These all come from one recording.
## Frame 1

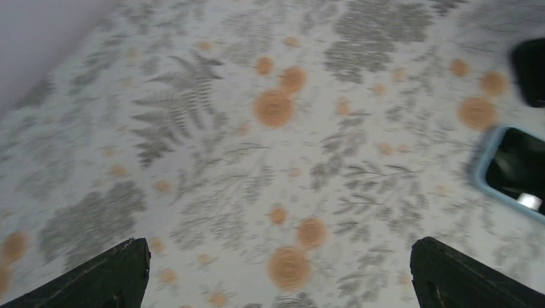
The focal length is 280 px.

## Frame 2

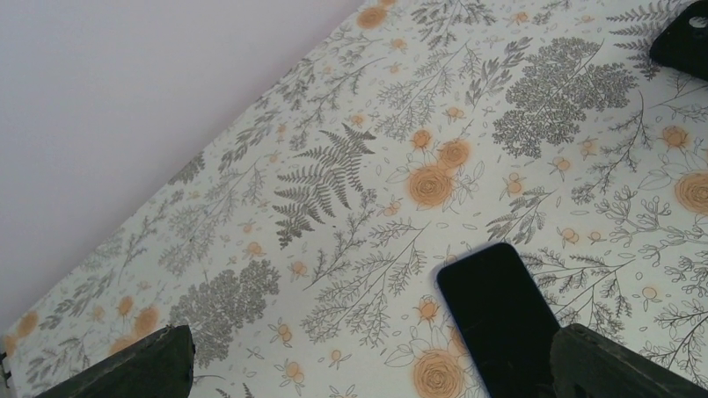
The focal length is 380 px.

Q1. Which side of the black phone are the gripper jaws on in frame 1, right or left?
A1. left

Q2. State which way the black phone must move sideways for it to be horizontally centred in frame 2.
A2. left

